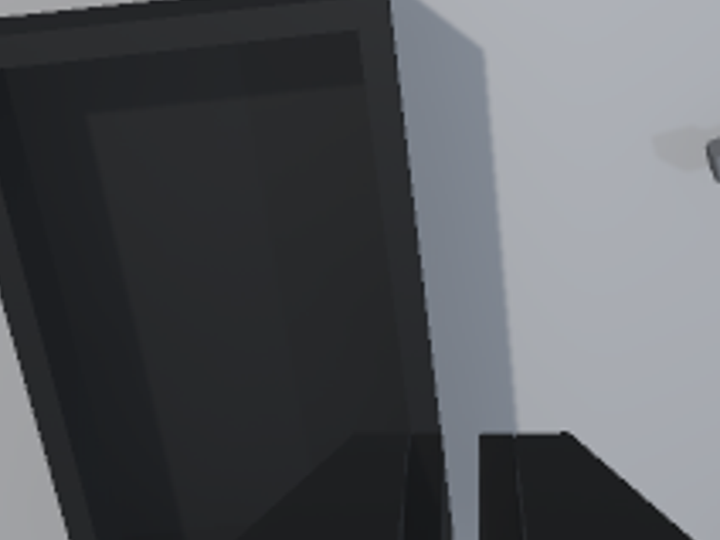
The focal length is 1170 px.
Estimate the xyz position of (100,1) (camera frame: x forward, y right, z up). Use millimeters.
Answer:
(258, -56, 58)

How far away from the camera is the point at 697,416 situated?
296 millimetres

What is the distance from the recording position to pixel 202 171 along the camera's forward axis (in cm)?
27.0

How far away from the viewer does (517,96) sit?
264 millimetres

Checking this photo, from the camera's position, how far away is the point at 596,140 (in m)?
0.27

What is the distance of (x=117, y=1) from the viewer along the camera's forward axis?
0.26 metres

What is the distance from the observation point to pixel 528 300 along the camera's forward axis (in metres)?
0.28

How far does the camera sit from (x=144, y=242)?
0.28 meters

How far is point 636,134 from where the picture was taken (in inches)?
10.49
